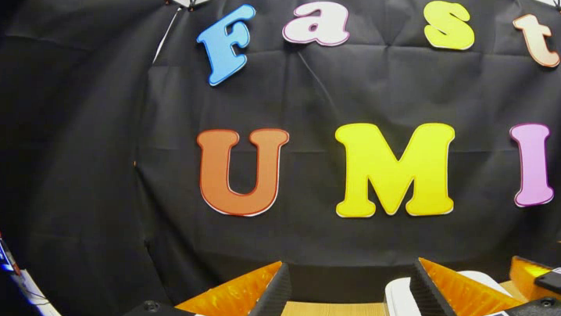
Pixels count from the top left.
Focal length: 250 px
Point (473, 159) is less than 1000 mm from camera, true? Yes.
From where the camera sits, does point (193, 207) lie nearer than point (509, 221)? No.
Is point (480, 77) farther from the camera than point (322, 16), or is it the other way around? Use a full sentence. In this photo, of point (480, 77) and point (322, 16), the more distant one is point (322, 16).
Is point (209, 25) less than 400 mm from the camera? No.
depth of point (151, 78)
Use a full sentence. From the lens, point (151, 78) is about 781 mm away.
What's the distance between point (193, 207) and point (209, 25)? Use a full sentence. The actual distance between point (193, 207) and point (209, 25) is close to 745 mm.
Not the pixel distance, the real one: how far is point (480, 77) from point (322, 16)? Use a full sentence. The distance from point (480, 77) to point (322, 16) is 550 mm.
